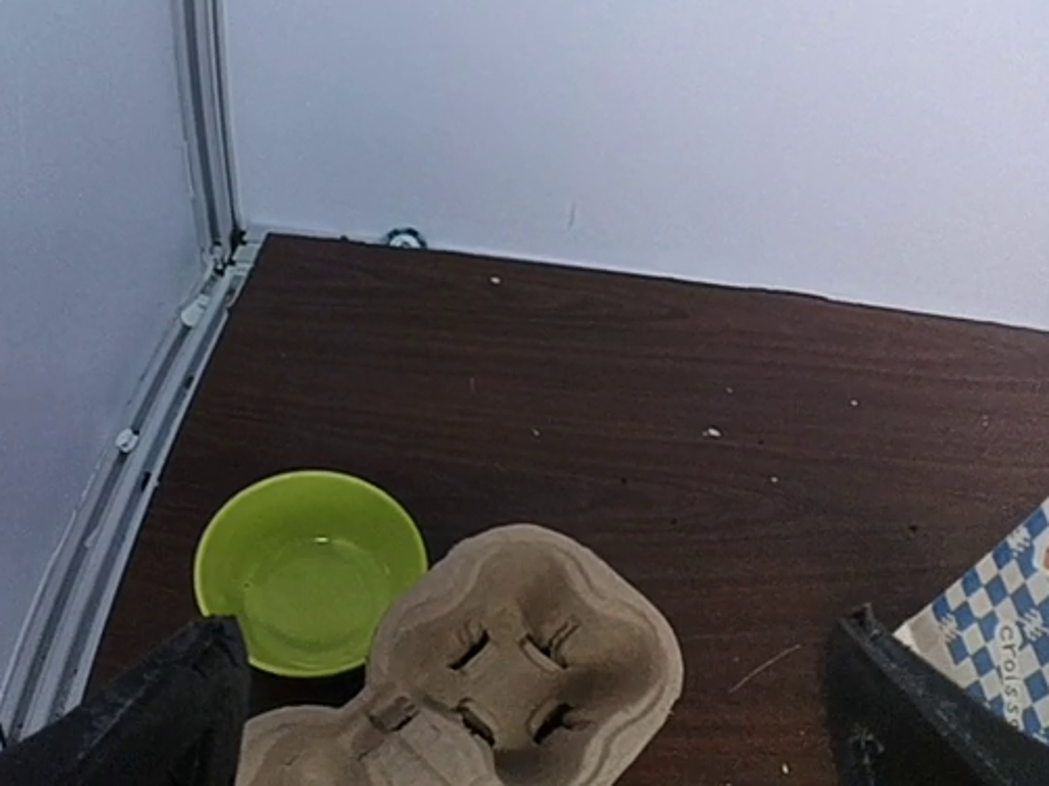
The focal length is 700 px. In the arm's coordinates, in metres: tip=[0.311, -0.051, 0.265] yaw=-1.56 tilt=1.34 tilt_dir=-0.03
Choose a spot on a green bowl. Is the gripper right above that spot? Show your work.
Green bowl: at (309, 570)
Where the gripper would land: below the picture
Gap right in the picture ≈ -0.086 m
Gap up in the picture ≈ 0.140 m
Picture right, in the arm's axes = (cos(yaw), sin(yaw)) = (cos(-1.56), sin(-1.56)) = (0.011, -1.000)
Picture up, in the arm's axes = (-sin(yaw), cos(yaw)) = (1.000, 0.011)
Move = gap right * picture right + gap up * picture up = -0.086 * (0.011, -1.000) + 0.140 * (1.000, 0.011) = (0.139, 0.088) m
Goal = tip + move = (0.311, -0.051) + (0.139, 0.088) = (0.450, 0.037) m
Distance to move = sqrt(0.139^2 + 0.088^2) = 0.165 m
Lined up (within 0.02 m)? 0.165 >= 0.02, so no
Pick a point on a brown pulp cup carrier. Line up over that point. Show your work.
Brown pulp cup carrier: at (507, 661)
Where the gripper would land: below the picture
Gap right in the picture ≈ 0.016 m
Gap up in the picture ≈ 0.078 m
Picture right, in the arm's axes = (cos(yaw), sin(yaw)) = (cos(-1.56), sin(-1.56)) = (0.011, -1.000)
Picture up, in the arm's axes = (-sin(yaw), cos(yaw)) = (1.000, 0.011)
Move = gap right * picture right + gap up * picture up = 0.016 * (0.011, -1.000) + 0.078 * (1.000, 0.011) = (0.078, -0.015) m
Goal = tip + move = (0.311, -0.051) + (0.078, -0.015) = (0.389, -0.066) m
Distance to move = sqrt(0.078^2 + (-0.015)^2) = 0.079 m
Lined up before the move (within 0.02 m)? 0.079 >= 0.02, so no
